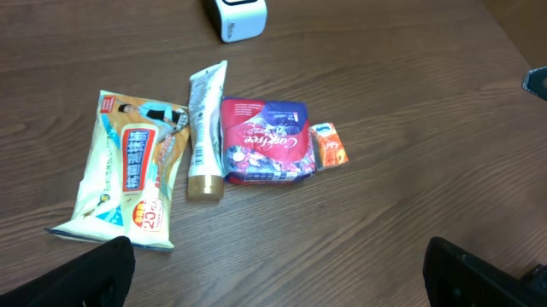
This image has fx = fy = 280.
Prompt: Does the left half of the photo contain more or less of the yellow packet at [141, 131] than the right half?
Response: More

Prompt: If this photo were cut into a left photo and a right photo, which one, left or right, would the yellow packet at [141, 131] mostly be missing from?
Response: Right

